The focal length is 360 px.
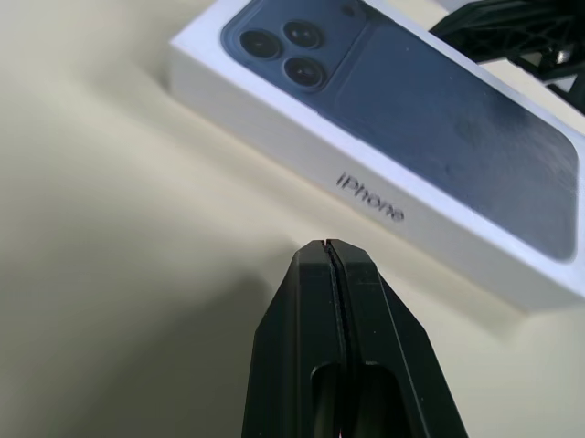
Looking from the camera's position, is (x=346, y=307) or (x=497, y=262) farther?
(x=497, y=262)

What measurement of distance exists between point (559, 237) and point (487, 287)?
28mm

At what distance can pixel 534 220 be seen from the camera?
4.61 inches

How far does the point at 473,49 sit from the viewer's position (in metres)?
0.177

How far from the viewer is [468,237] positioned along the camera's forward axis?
0.110 metres

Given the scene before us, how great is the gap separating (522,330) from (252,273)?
0.103m

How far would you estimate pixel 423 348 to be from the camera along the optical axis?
61 mm

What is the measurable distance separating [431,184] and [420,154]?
1.1 centimetres

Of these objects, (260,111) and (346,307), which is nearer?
(346,307)

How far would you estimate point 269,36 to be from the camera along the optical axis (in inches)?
4.60

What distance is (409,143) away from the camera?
11.4 centimetres

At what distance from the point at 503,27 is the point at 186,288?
183 millimetres

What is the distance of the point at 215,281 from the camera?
9.9cm

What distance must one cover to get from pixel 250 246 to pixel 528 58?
0.186 meters

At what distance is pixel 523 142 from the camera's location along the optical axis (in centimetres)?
13.6

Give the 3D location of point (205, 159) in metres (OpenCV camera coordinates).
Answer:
(-0.029, -0.020, 0.119)

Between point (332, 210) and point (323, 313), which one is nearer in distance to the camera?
point (323, 313)

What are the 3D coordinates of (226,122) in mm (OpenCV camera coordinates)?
(-22, -33, 121)

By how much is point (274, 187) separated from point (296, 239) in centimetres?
1.8

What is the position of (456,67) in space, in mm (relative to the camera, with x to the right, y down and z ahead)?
(68, -64, 147)

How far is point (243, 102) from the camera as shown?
4.25 inches
